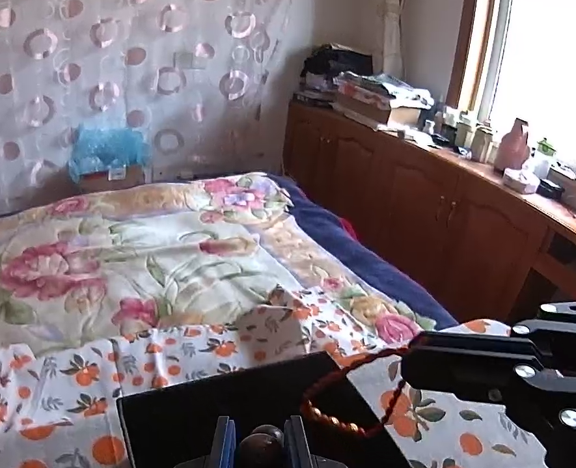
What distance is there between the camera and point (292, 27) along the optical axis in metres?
1.97

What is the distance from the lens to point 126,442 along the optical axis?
0.16 m

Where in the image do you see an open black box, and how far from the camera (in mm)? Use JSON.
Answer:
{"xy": [189, 414], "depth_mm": 191}

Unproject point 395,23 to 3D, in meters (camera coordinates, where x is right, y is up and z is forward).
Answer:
(0.558, 1.129, 1.839)

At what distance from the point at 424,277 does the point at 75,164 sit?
161.4cm

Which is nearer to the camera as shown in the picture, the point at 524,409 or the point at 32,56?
the point at 524,409

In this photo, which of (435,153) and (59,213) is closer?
(59,213)

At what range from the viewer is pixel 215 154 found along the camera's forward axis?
2.07 metres

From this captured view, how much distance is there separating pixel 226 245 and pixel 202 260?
9.6cm

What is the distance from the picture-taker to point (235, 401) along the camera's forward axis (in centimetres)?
20.7

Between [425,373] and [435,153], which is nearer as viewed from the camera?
[425,373]

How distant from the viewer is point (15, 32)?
4.249ft

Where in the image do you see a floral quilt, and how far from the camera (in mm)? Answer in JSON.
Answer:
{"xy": [65, 264], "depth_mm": 868}

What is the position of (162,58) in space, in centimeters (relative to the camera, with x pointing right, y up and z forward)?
(-57.0, 87.6, 173.9)

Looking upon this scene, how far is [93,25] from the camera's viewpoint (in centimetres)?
149.5

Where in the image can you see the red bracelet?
(346,407)

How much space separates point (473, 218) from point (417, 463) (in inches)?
49.86

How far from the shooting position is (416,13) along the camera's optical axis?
1.83m

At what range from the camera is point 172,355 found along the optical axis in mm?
632

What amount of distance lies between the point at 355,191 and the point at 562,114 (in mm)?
1062
